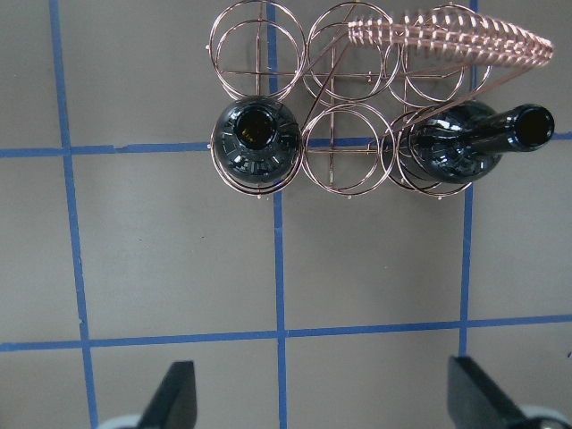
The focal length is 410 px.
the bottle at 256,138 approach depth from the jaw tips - 3.6 inches.
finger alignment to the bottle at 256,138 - Left by 1.2 inches and up by 3.7 inches.
